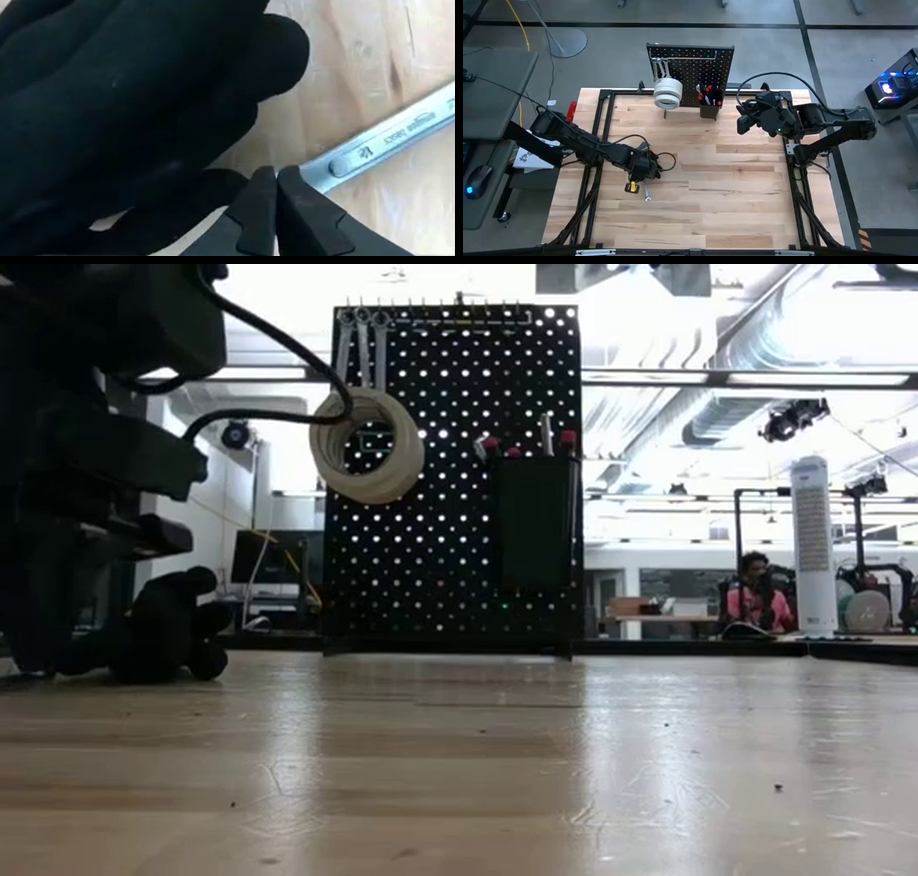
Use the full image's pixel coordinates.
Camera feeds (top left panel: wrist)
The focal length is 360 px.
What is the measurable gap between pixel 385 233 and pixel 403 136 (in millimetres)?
35

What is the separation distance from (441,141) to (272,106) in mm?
57

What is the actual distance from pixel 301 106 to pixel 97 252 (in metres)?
0.074

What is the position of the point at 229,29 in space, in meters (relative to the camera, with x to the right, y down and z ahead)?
(0.000, -0.019, 0.069)

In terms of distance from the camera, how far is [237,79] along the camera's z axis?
0.083m

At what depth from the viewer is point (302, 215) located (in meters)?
0.074

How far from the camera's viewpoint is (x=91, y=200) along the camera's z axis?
8.7cm

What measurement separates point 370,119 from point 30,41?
95 millimetres

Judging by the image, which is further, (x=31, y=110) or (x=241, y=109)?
(x=241, y=109)

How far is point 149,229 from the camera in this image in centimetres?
10.6

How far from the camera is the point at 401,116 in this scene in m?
0.111

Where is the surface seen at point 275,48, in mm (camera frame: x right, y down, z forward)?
(11, -19, 83)

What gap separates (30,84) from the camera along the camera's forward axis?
69 mm

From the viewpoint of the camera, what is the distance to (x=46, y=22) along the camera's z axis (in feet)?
0.240

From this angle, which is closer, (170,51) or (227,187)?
(170,51)

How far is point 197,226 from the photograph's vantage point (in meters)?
0.115

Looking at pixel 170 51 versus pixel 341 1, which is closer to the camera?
pixel 170 51

